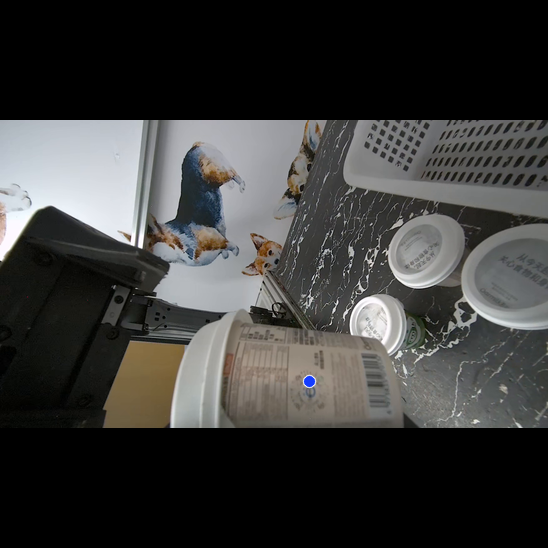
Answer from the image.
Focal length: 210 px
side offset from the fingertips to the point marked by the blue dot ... right: 0.6 centimetres
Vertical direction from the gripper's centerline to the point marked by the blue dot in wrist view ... up
